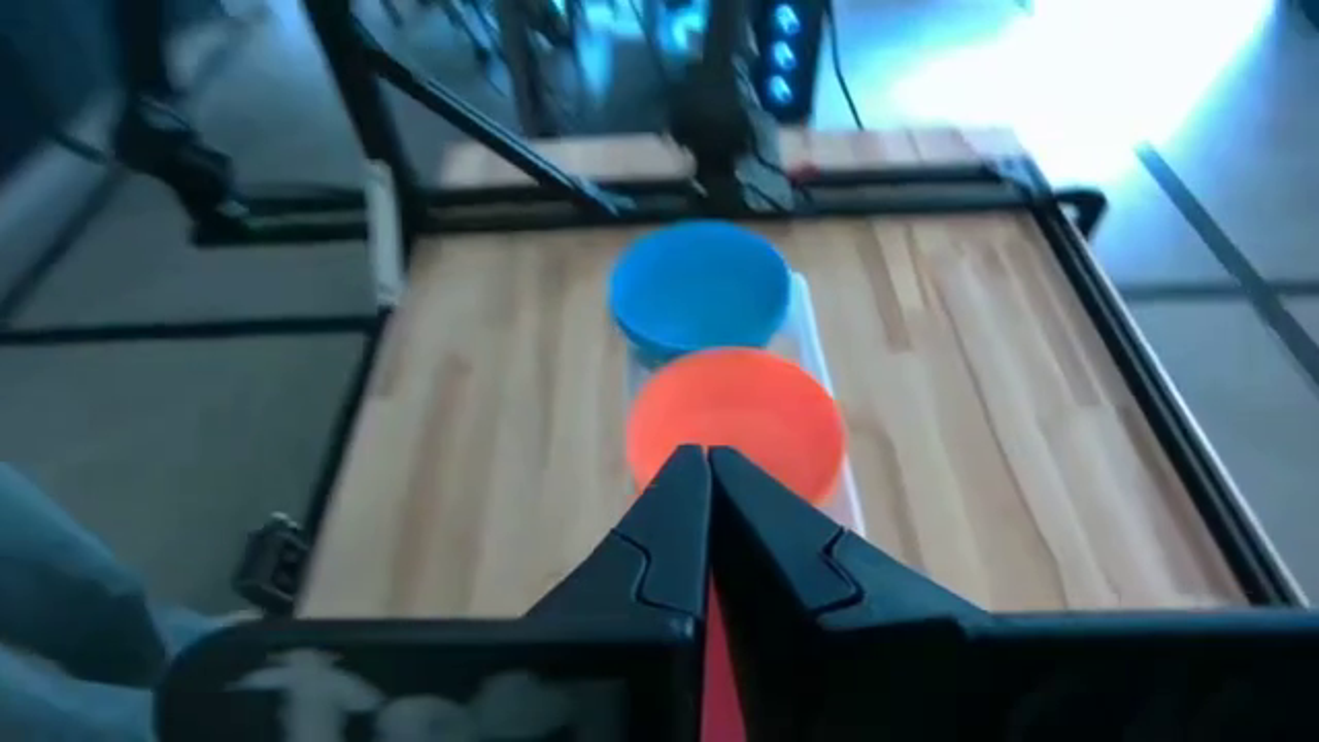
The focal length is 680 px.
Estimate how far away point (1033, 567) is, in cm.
51.5
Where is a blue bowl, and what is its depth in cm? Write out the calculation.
Pixel: (703, 277)
Edges: (611, 303), (790, 274)
Size in the image = sqrt((790 - 611)^2 + (303 - 274)^2) = 181 px
Physical size ≈ 12.3 cm
Depth = focal length * physical size / size in the image = 680 * 12.3 / 181 = 46.2 cm
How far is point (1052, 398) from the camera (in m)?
0.61
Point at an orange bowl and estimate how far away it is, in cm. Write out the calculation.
Pixel: (734, 398)
Edges: (630, 410), (843, 433)
Size in the image = sqrt((843 - 630)^2 + (433 - 410)^2) = 214 px
Physical size ≈ 12.0 cm
Depth = focal length * physical size / size in the image = 680 * 12.0 / 214 = 38.1 cm
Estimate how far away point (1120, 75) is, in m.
2.61
